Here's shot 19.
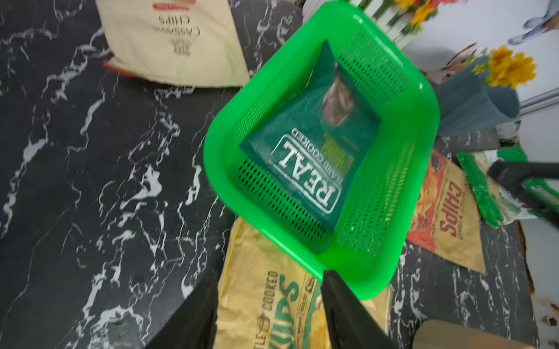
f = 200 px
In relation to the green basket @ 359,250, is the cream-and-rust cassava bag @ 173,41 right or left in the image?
left
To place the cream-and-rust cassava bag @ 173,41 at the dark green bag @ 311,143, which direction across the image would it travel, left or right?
right
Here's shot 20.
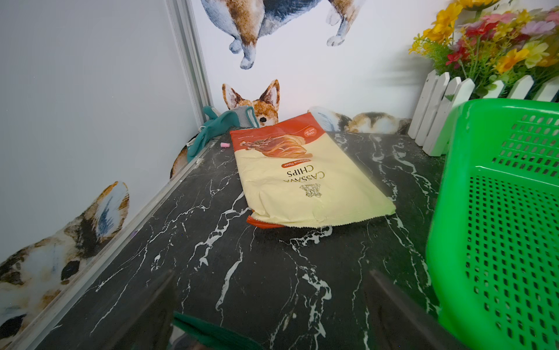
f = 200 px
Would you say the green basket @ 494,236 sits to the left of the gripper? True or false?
false
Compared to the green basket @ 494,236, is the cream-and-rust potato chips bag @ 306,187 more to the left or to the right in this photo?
left
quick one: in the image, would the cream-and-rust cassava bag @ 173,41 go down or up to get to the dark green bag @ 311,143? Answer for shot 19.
down
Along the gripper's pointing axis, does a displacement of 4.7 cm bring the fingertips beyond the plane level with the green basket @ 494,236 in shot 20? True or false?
false
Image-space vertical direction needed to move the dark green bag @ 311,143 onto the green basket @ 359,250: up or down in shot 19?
down
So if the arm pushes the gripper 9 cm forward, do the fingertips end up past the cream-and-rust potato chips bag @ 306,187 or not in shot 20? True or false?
false
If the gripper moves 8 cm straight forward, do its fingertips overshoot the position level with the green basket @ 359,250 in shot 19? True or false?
false
